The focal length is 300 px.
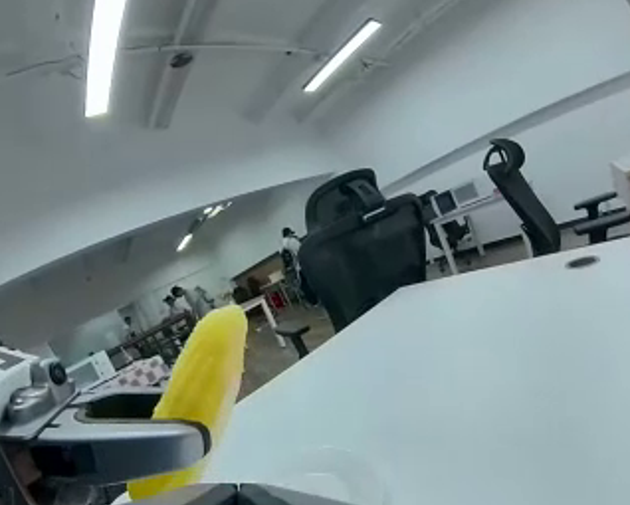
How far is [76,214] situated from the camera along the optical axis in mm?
2811

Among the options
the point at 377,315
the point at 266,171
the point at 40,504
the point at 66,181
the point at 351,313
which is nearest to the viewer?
the point at 40,504

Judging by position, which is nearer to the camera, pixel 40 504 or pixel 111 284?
pixel 40 504

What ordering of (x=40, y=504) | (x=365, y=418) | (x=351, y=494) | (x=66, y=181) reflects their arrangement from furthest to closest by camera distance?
(x=66, y=181) → (x=365, y=418) → (x=351, y=494) → (x=40, y=504)

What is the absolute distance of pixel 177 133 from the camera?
153.01 inches

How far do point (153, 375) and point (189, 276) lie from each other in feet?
11.032

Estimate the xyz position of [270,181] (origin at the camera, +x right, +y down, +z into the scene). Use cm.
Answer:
(-64.7, -109.2, 466.3)

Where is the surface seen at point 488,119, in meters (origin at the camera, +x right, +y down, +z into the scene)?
(2.279, -1.792, 3.909)

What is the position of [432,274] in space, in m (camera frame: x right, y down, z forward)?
(1.640, 0.256, 4.268)

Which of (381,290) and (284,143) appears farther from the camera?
(284,143)

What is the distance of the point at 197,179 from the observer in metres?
3.912

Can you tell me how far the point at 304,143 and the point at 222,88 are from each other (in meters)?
1.751

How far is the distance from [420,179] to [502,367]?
4.929 m

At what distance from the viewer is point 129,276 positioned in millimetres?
4534

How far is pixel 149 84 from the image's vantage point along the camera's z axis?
320.8cm

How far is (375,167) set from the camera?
523.9 centimetres

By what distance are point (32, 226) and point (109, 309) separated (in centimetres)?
219.1

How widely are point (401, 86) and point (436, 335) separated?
4.890 m

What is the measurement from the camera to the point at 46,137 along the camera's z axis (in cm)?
272.6

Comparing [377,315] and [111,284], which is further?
[111,284]

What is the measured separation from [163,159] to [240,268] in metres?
2.423

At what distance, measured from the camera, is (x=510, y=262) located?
3.353m

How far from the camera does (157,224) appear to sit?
3499 mm
